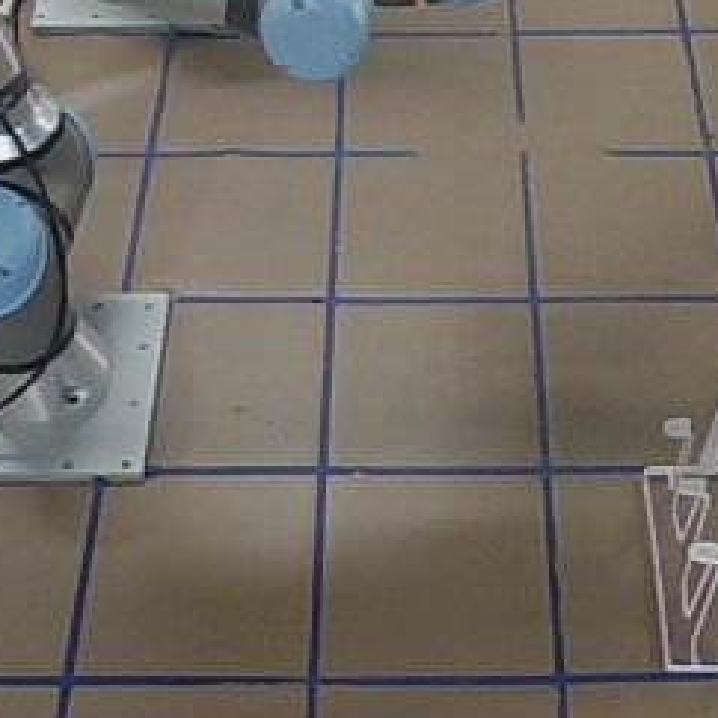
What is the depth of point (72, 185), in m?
1.119
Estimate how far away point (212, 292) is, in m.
1.304
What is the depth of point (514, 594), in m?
1.107
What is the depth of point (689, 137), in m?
1.436
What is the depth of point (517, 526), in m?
1.147
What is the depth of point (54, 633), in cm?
108.9
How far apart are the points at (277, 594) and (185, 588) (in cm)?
9.5
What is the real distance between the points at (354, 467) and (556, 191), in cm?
48.1
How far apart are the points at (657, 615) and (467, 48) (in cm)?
88.0
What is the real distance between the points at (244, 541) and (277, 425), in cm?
14.6
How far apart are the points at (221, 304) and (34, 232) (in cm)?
29.4
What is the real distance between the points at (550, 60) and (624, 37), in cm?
11.7
